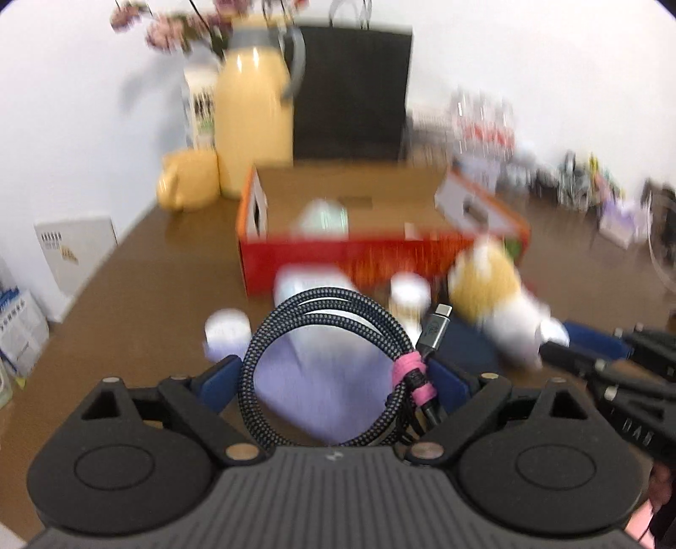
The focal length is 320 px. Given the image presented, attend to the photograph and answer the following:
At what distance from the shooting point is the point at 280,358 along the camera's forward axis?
0.23m

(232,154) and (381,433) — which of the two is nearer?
(381,433)

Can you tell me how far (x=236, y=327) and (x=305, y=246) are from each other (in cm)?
9.3

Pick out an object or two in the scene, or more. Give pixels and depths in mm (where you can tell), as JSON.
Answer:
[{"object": "yellow mug", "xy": [185, 186], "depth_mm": 449}, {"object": "coiled braided cable", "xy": [329, 363]}]

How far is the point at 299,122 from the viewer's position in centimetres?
57.6

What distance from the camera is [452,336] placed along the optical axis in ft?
0.81

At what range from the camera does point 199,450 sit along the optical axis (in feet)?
0.18

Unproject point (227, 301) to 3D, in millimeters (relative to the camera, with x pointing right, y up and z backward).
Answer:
(-109, -19, -304)

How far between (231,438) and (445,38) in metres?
0.82

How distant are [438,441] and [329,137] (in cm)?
62.9

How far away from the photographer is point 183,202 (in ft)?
1.53

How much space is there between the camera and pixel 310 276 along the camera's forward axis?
266mm

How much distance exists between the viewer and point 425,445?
0.06m

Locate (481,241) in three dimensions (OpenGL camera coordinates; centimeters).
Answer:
(15.3, 4.3, -30.7)

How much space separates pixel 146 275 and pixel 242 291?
5.10 inches

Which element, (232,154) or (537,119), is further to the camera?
(537,119)

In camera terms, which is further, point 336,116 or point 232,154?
point 336,116

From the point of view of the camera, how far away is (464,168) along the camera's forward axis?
0.62 m
